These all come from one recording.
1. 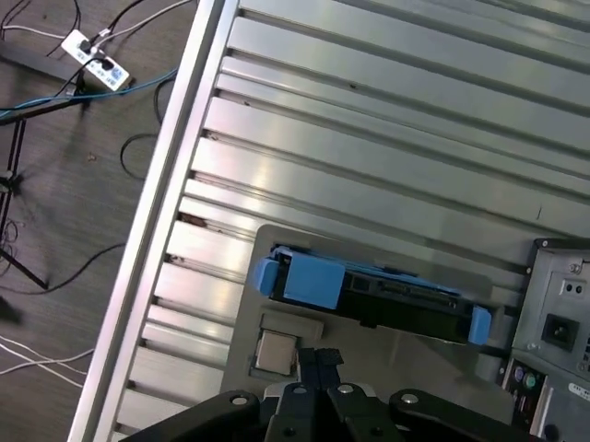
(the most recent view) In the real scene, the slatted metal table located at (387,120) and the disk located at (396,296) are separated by 21.2 centimetres, point to point.
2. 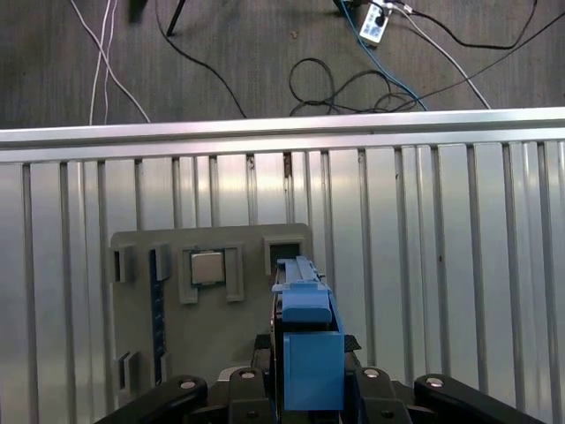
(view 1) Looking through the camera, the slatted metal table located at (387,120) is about 34.0 centimetres away.
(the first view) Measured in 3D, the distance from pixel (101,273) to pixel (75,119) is 51.0 centimetres.
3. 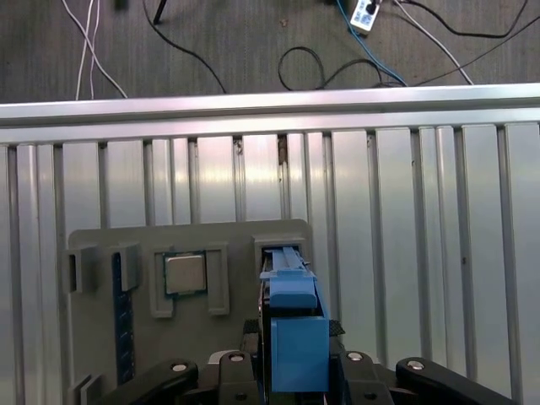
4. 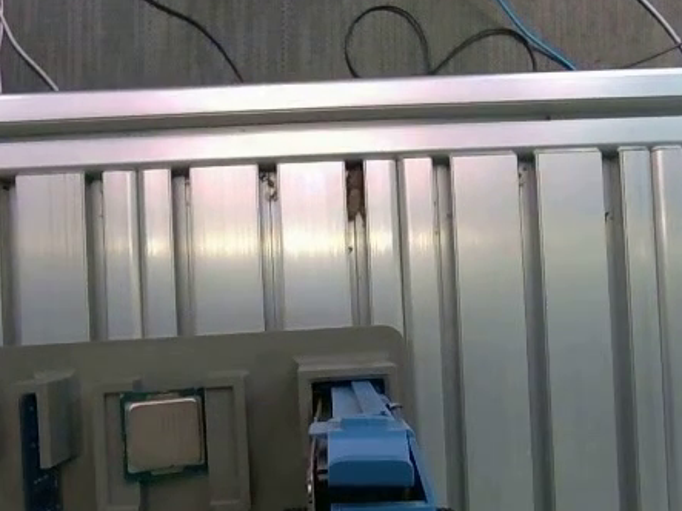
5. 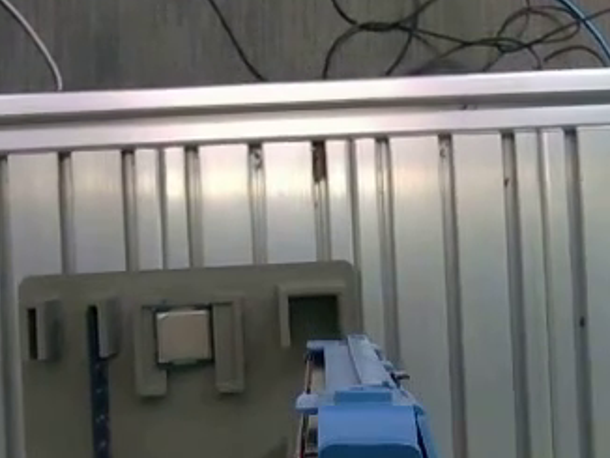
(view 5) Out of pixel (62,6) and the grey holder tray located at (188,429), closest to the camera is the grey holder tray located at (188,429).
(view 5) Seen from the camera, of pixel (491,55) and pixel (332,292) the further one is pixel (491,55).
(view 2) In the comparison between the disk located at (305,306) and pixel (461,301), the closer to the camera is the disk located at (305,306).
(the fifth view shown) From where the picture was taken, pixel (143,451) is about 45.0 centimetres away.
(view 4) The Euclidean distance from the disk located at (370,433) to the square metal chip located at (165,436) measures 14.8 centimetres.
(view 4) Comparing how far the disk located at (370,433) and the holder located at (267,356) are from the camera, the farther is the holder.
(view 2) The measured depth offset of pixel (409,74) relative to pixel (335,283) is 86.1 centimetres.
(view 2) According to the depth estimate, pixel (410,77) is 123.5 centimetres from the camera.
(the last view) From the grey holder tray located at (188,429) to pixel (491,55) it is 105.4 centimetres.
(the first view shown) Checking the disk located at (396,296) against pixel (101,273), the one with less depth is the disk located at (396,296).
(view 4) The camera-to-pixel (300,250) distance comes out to 28.1 centimetres.
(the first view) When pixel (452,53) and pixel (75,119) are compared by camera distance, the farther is pixel (75,119).
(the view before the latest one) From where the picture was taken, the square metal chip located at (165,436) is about 25.2 centimetres away.
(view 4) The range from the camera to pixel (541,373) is 28.2 centimetres.
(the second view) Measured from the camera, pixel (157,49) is 122.4 centimetres away.
